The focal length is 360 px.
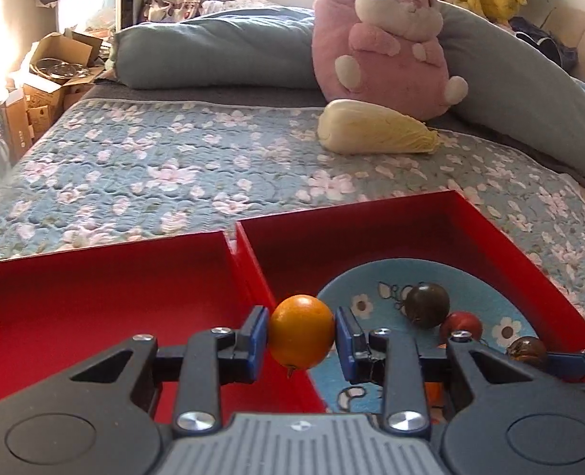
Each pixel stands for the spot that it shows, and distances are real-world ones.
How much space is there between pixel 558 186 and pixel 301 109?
51.3cm

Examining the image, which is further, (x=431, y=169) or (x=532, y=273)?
(x=431, y=169)

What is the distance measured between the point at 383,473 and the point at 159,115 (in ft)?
2.045

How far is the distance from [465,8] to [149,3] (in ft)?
5.769

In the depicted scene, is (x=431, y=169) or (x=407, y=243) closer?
(x=407, y=243)

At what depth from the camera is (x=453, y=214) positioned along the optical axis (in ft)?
1.130

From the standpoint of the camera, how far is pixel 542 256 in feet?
1.256

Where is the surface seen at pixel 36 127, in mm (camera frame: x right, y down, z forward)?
(-1285, -544, 1383)

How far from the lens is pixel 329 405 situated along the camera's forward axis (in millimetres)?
211

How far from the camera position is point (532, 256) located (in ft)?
1.235

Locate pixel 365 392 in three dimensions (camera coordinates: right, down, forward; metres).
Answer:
(0.049, 0.107, 0.226)

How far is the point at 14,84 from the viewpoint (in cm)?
115.5

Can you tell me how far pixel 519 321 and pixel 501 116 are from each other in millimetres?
623

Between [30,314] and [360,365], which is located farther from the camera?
[30,314]

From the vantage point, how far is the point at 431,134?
53.3 centimetres

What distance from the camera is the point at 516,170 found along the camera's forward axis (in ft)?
1.818

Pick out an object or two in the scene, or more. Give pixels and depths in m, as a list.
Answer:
- pink plush toy (391, 42): 0.573 m
- orange fruit (301, 336): 0.130 m
- flowered quilt (169, 171): 0.426 m
- napa cabbage (374, 129): 0.497 m

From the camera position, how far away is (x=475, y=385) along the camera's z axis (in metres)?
0.068
